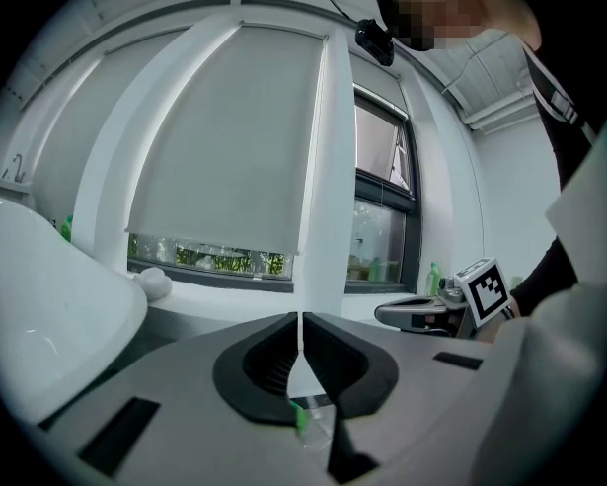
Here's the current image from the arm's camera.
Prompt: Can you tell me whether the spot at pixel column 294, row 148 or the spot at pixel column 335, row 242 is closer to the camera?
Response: Should be the spot at pixel column 335, row 242.

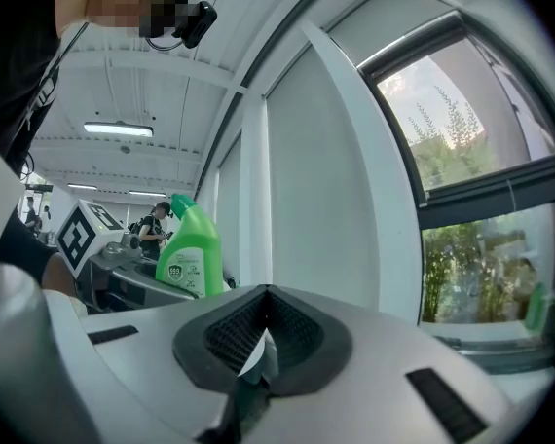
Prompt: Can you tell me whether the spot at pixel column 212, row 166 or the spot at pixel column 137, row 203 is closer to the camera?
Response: Should be the spot at pixel column 212, row 166.

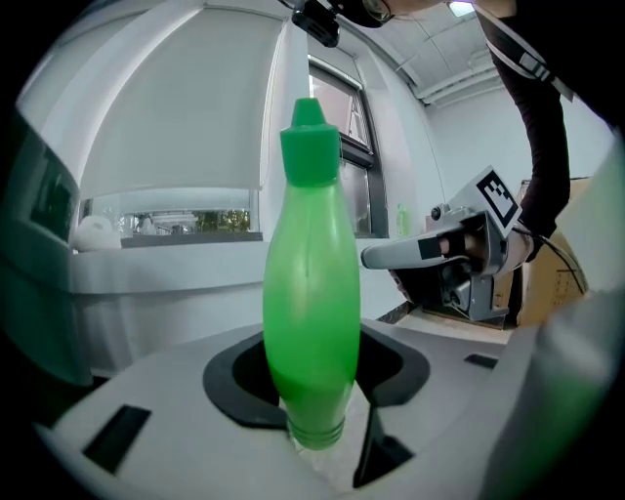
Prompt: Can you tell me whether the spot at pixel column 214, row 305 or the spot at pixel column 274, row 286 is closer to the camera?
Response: Should be the spot at pixel column 274, row 286.

